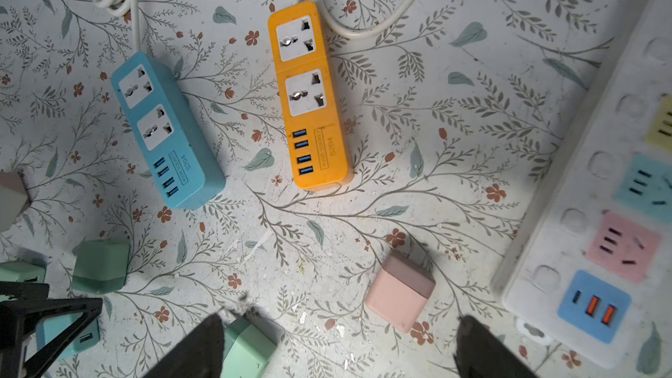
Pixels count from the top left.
1. Seen from the camera, does the blue power strip located at (166, 129) have to move closer or farther to get over to the white multi-socket strip located at (635, 191)?
closer
2. gripper close to the blue power strip located at (166, 129): should it move right or left to line up?
left
3. Tell me the name of whichever is farther from the gripper's fingertips, the pink plug located at (399, 295) or the green plug located at (247, 361).
green plug
4. The blue power strip located at (166, 129) is the target. Which way does the white multi-socket strip located at (635, 191) have to move in the image to reach it, right or left?
left
5. Relative to where the green plug located at (247, 361) is in the frame, is the blue power strip located at (166, 129) up or down?
up
